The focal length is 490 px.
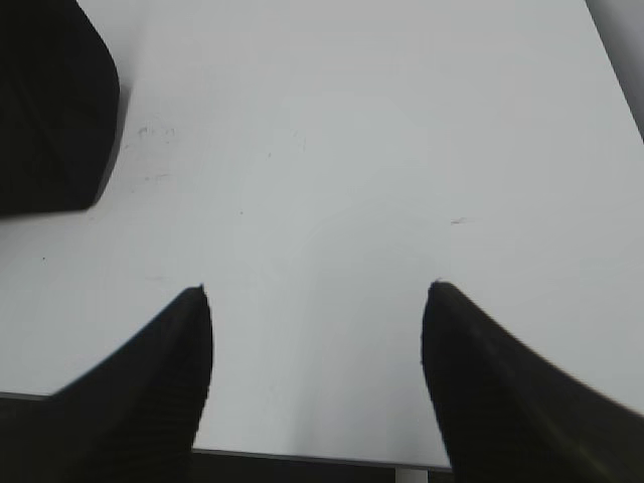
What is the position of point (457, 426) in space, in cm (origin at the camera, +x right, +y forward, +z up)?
(2.7, 10.0, -4.1)

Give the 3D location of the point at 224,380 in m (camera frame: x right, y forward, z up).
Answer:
(-0.063, 0.315, -0.100)

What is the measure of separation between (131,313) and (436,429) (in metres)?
0.21

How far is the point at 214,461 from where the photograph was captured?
0.29 meters

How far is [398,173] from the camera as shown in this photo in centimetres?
40.6

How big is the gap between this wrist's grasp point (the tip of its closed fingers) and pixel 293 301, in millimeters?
226

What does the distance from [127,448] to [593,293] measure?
1.151ft

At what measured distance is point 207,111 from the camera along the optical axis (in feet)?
1.47

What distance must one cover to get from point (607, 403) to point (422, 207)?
12.53 inches

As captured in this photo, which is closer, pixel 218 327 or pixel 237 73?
pixel 218 327

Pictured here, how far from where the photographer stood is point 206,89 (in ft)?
1.52

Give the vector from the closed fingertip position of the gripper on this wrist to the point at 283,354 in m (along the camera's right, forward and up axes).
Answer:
(-0.026, 0.202, -0.061)

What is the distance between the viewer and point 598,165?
41.0cm

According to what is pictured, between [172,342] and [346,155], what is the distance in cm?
33.9

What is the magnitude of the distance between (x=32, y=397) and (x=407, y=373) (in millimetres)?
236

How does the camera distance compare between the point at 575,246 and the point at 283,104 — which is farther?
the point at 283,104

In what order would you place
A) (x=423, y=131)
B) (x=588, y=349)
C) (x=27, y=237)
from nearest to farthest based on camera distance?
(x=588, y=349) → (x=27, y=237) → (x=423, y=131)

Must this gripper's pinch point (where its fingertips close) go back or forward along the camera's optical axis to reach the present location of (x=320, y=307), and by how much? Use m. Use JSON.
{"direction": "forward", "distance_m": 0.220}

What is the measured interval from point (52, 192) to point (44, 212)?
0.02m

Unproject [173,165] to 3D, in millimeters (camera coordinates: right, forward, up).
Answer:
(-126, 413, 48)

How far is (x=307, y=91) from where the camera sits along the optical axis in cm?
46.1

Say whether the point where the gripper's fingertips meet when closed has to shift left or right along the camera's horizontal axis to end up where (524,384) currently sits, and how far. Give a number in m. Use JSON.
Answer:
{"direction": "right", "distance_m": 0.032}

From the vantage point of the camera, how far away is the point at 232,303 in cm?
34.4

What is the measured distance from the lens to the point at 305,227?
37.7 centimetres

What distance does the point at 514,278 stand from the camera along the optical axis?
0.35 metres

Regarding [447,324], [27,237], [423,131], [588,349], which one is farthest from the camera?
[423,131]

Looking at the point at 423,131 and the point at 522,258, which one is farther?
the point at 423,131
